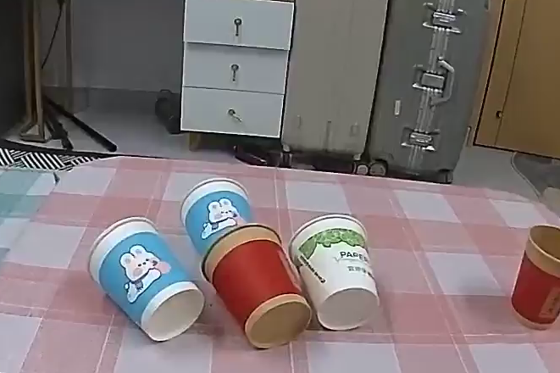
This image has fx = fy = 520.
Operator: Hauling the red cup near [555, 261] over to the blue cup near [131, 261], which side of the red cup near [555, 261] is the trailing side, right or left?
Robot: right
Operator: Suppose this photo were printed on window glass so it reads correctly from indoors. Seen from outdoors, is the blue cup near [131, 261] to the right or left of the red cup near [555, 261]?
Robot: right
